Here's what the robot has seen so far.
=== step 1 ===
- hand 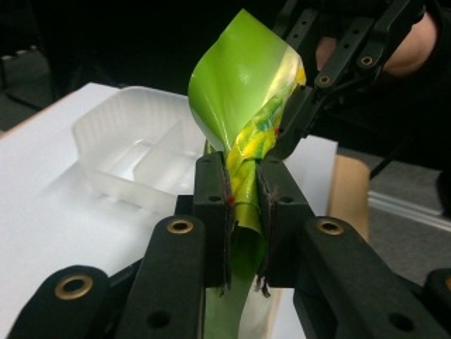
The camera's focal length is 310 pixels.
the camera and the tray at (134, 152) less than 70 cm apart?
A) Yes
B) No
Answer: A
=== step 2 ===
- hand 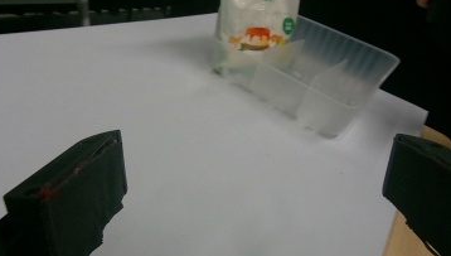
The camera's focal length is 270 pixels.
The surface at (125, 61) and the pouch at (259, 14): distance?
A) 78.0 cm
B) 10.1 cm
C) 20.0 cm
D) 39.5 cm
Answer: C
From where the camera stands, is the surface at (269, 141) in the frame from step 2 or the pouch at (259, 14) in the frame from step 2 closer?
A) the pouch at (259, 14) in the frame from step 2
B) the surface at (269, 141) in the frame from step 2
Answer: B
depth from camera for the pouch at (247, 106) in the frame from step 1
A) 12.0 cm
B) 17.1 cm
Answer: A
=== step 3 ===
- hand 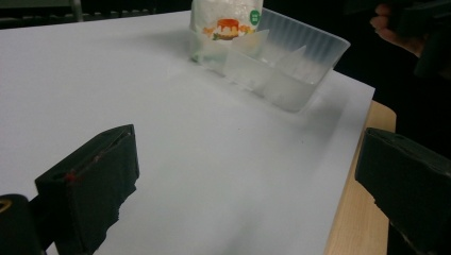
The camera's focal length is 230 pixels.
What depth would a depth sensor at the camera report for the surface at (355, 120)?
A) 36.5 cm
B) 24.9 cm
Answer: A
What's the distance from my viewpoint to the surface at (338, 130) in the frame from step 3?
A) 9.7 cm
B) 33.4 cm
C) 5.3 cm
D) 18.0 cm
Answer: B
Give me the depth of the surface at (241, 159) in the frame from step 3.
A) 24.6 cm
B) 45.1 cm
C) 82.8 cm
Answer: A
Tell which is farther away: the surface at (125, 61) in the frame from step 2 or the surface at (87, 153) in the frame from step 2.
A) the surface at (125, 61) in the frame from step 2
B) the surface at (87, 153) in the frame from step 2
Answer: A
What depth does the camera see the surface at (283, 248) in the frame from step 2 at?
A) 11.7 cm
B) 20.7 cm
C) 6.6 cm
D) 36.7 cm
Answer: B
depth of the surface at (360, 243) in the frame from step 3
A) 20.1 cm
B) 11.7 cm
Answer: A
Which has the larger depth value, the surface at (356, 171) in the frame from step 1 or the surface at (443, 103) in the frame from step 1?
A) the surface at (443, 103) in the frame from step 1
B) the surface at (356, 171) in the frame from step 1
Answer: B
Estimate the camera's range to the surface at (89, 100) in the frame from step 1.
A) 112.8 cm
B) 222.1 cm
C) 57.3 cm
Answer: C
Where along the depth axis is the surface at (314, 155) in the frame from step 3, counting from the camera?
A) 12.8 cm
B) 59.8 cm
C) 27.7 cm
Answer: C
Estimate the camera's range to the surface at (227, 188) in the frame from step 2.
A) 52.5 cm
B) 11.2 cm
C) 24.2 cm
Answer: C
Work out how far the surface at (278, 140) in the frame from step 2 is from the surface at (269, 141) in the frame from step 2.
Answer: 1.3 cm
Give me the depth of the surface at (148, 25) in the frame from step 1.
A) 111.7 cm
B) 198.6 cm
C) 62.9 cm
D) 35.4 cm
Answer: A
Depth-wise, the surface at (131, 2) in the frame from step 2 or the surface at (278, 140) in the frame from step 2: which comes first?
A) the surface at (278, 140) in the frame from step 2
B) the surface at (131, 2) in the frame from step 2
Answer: A
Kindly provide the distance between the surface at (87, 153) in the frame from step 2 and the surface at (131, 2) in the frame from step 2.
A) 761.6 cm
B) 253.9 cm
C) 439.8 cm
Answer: B
